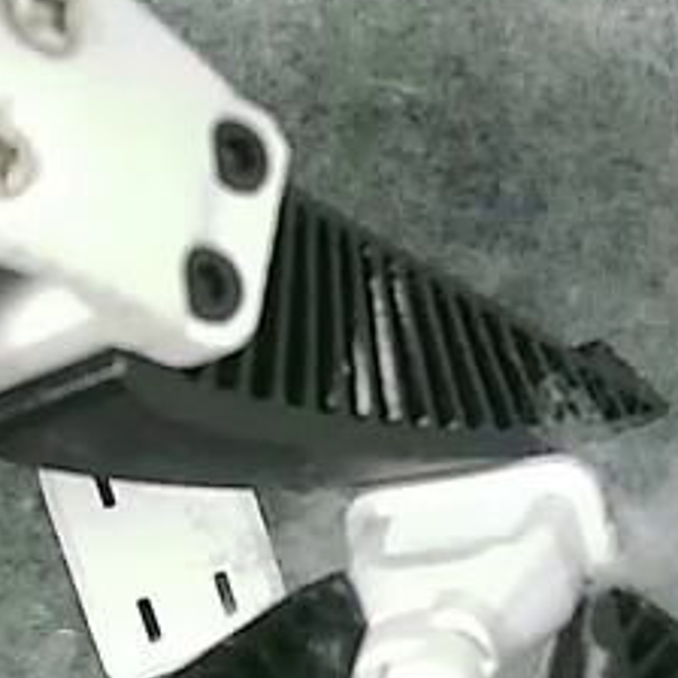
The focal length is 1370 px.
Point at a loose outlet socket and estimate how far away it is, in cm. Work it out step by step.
Position in the image: (164, 567)
Edge pixels: (74, 582), (263, 519)
Size in pixels = sqrt((263 - 74)^2 + (582 - 519)^2) = 199 px
True size: about 3.2 cm
Distance from the camera = focal length * true size / size in pixels = 1370 * 3.2 / 199 = 22.0 cm
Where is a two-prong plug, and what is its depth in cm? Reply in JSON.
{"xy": [467, 543], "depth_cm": 13.1}
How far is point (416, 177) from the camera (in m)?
0.249
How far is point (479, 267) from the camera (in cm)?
25.2
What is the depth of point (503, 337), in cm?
15.9
